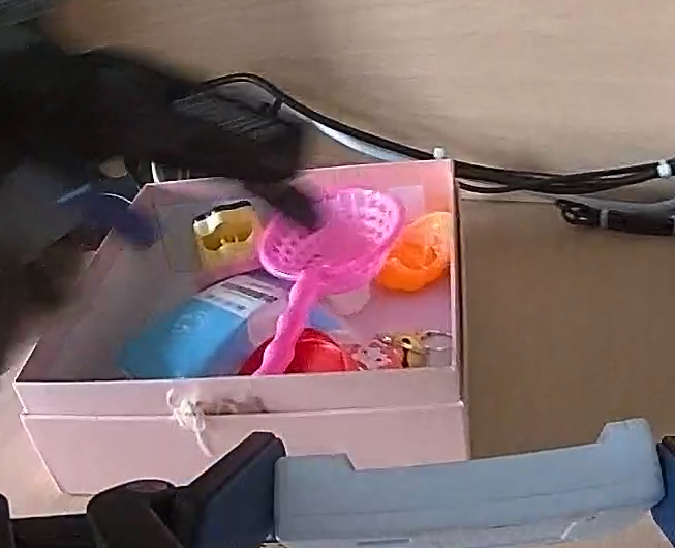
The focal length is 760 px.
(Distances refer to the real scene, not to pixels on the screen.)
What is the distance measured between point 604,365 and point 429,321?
0.099m

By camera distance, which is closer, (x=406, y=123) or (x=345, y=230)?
(x=345, y=230)

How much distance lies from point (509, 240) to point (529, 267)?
0.036 m

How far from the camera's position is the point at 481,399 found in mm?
369

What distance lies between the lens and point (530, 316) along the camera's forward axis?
0.418m

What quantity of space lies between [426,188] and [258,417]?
202 millimetres

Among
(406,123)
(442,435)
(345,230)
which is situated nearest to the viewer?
(442,435)

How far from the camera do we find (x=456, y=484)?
0.121m

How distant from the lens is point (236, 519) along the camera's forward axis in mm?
110

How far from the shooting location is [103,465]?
33.4 centimetres

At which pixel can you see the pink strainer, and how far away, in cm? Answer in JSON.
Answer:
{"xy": [342, 239], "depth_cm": 42.4}

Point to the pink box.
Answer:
[245, 421]

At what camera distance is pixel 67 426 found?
32.3 centimetres

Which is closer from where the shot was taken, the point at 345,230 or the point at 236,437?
the point at 236,437

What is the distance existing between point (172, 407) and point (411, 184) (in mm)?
212

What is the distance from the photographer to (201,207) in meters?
0.468

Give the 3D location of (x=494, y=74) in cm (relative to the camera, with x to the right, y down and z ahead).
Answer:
(10.1, -13.1, 48.2)

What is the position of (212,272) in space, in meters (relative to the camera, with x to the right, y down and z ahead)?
(-0.073, -0.001, 0.443)

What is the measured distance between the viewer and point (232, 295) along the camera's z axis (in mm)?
391
